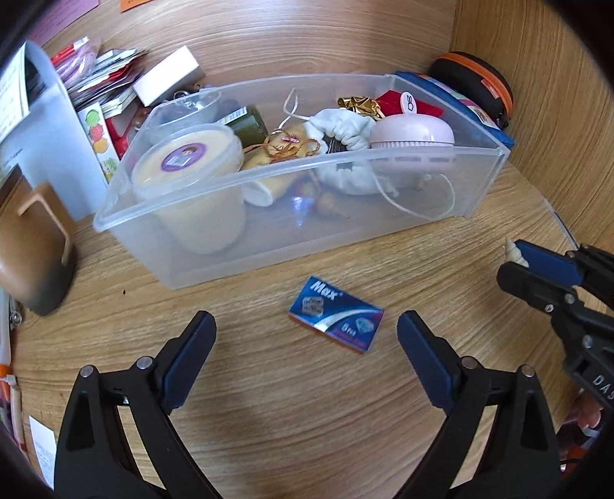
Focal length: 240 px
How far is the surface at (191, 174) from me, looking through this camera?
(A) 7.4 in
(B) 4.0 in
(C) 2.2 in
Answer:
B
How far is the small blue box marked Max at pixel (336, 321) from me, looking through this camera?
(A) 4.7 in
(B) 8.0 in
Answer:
A
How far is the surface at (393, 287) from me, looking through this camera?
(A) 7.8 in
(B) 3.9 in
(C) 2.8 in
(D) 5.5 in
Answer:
D
